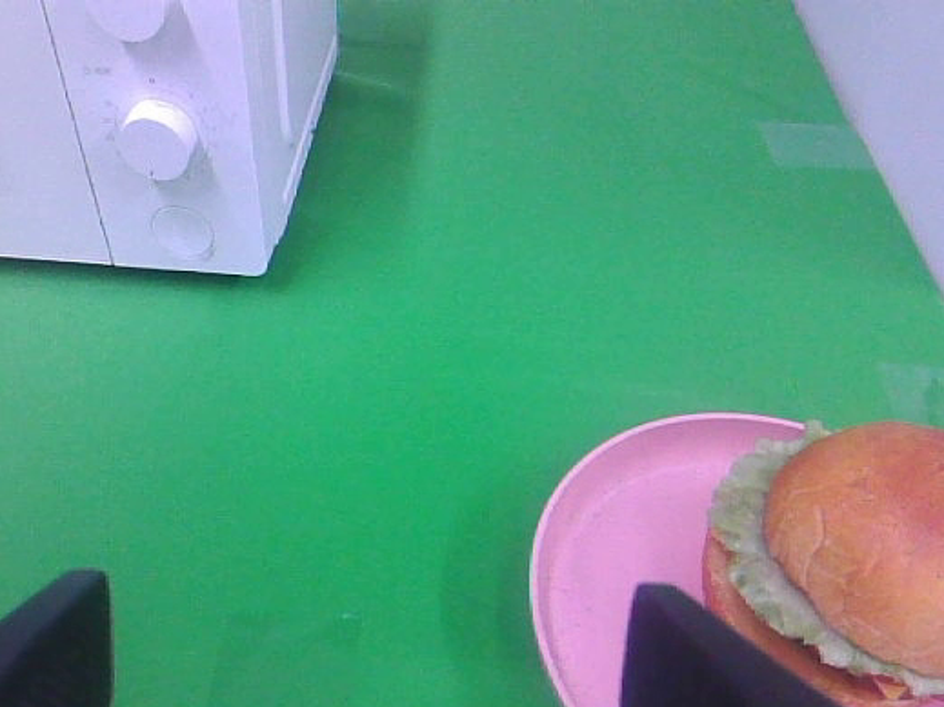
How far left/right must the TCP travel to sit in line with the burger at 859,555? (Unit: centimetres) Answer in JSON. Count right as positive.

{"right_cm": 17.7}

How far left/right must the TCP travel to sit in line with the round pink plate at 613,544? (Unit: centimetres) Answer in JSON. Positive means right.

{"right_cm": 11.5}

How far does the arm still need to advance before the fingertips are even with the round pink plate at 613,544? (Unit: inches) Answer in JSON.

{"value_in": 10.5}

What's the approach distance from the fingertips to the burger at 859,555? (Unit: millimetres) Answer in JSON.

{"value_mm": 183}

